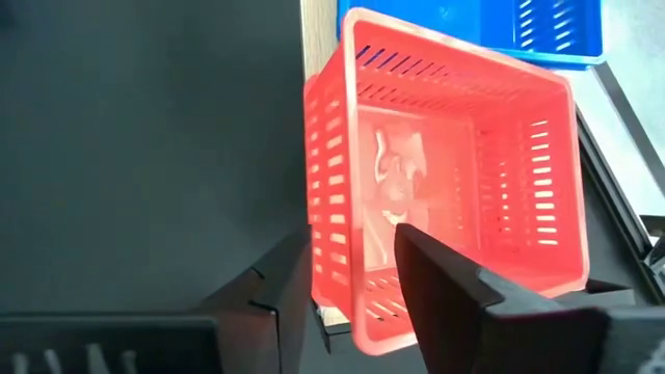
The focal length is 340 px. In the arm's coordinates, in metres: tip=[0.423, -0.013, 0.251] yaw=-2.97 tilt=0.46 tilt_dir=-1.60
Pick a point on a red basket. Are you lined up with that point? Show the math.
Red basket: pixel (457, 187)
Where the gripper would land: (355, 241)
Error right in the image: about 0.095 m
Error up in the image: about 0.030 m
Image right, in the arm's axes = (cos(yaw), sin(yaw)) = (cos(-2.97), sin(-2.97)) = (-0.985, -0.171)
Image up, in the arm's axes = (-sin(yaw), cos(yaw)) = (0.171, -0.985)
Move = error right * image right + error up * image up = 0.095 * (-0.985, -0.171) + 0.030 * (0.171, -0.985) = (-0.088, -0.046) m
Target = tip + move = (0.423, -0.013) + (-0.088, -0.046) = (0.335, -0.059) m
Length of the move = sqrt((-0.088)^2 + (-0.046)^2) = 0.099 m
Lined up (within 0.02 m)? 0.099 >= 0.02, so no
